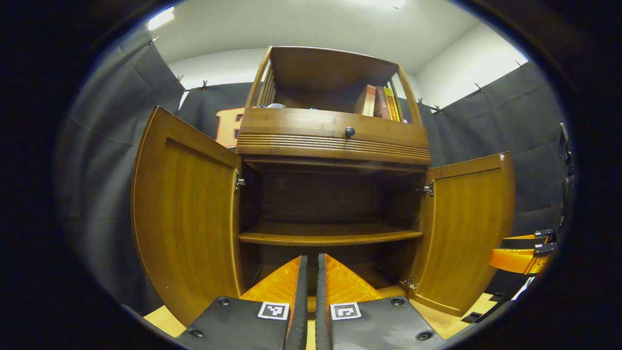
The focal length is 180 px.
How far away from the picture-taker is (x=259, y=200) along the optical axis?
0.688 m

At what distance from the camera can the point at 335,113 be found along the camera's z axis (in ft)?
1.430

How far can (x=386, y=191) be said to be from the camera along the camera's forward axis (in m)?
0.705

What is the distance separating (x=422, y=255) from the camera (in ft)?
1.275

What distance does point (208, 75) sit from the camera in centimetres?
132.8

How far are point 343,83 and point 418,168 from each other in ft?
2.002

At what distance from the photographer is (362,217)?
0.736 meters

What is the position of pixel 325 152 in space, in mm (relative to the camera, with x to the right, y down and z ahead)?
(35, -62, 405)

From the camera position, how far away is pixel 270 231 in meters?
0.492

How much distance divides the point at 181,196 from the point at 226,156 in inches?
6.05

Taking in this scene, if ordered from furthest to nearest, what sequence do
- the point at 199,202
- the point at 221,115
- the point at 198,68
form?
the point at 198,68
the point at 221,115
the point at 199,202

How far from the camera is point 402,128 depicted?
443 millimetres

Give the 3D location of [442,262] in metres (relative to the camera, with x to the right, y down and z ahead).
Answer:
(0.344, 0.258, 0.298)

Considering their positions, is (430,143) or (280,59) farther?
(430,143)

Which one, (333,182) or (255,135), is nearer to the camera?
(255,135)

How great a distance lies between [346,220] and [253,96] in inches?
25.91

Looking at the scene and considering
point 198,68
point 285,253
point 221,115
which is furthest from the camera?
point 198,68

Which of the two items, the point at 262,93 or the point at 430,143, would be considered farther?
the point at 430,143

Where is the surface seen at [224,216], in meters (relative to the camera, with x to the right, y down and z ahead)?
(-0.189, 0.102, 0.334)

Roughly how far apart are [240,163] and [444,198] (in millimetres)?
533

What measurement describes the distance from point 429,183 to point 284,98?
805mm

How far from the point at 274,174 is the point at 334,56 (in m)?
0.645

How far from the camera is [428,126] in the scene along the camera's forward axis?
1.017 metres
